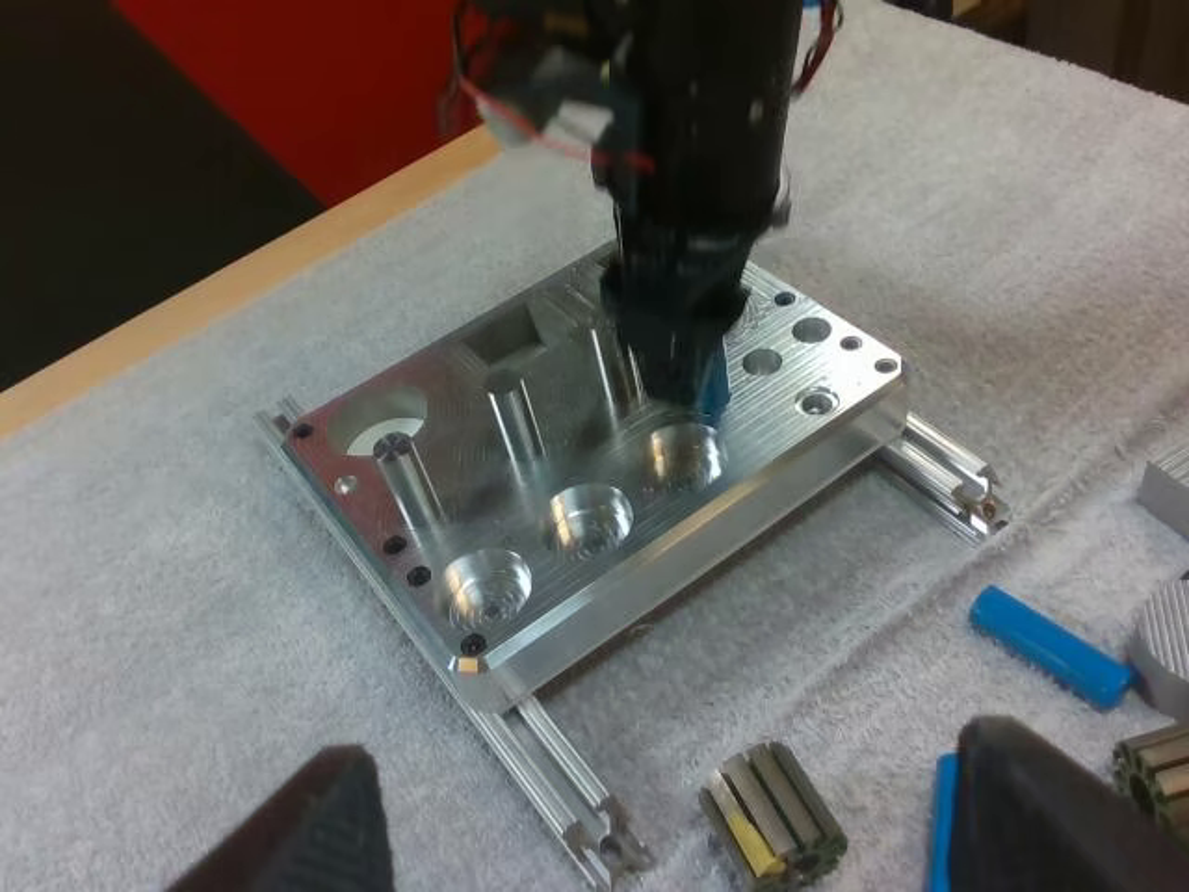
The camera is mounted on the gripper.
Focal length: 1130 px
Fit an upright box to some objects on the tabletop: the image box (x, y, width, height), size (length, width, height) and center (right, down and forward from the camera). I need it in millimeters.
grooved metal cylinder: [373, 433, 71, 97]; [18, 16, 93]; [-72, 34, 485] mm
grooved metal cylinder: [487, 370, 57, 93]; [17, 15, 94]; [-28, 7, 499] mm

